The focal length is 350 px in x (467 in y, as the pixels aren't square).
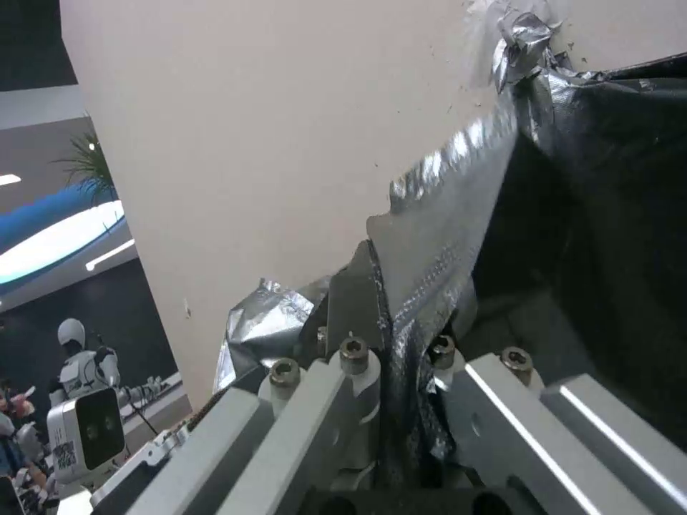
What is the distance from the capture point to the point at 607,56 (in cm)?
32.6

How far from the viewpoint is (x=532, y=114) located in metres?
0.339

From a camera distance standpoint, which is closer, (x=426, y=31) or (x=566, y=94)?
(x=566, y=94)

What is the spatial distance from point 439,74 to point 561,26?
0.442 ft

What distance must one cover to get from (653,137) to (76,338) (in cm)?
299.0

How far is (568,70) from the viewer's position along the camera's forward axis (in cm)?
33.1

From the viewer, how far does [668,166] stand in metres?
0.269

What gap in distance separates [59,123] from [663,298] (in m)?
4.408

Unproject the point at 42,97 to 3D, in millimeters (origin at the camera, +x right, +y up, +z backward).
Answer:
(-2903, 1146, -3307)

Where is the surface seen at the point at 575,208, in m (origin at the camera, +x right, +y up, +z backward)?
(0.213, 0.033, -0.315)

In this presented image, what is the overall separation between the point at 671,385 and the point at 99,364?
2801 mm

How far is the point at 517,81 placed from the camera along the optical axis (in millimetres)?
353

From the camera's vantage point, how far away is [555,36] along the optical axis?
350mm

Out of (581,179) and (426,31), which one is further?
(426,31)

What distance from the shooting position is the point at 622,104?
28.2 cm

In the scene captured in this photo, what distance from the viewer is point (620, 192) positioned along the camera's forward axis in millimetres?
292

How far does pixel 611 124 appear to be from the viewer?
289 millimetres

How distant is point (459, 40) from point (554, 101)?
5.37 inches

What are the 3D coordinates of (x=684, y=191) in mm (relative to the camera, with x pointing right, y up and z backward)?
(263, 38, -265)
